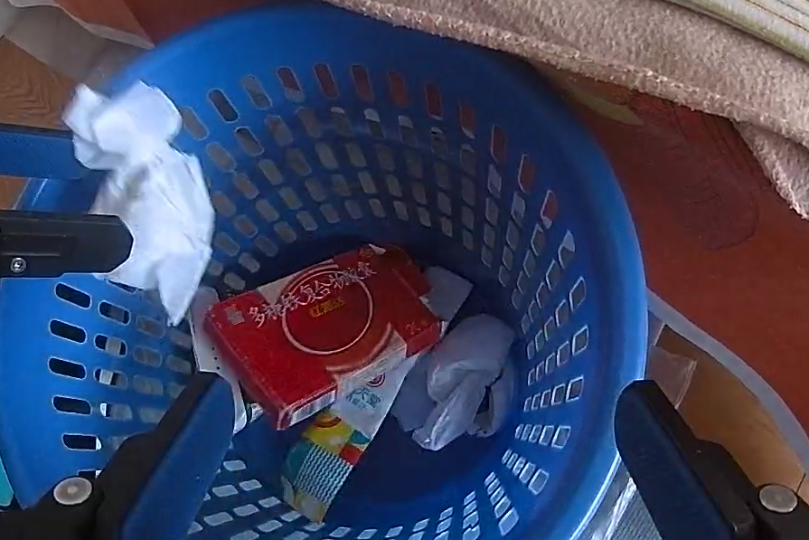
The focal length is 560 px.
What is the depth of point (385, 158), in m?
0.31
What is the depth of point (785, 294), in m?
0.18
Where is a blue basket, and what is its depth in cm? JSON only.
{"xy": [336, 131], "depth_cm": 28.8}
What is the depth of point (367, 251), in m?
0.37
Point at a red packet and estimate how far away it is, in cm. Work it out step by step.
Pixel: (306, 339)
Opposite edges: (297, 272), (362, 385)
Apparent size = √((362 − 297)² + (385 − 272)²) = 130 px
True size ≈ 7.8 cm
Distance = focal length × true size ÷ apparent size = 560 × 7.8 ÷ 130 = 33.6 cm
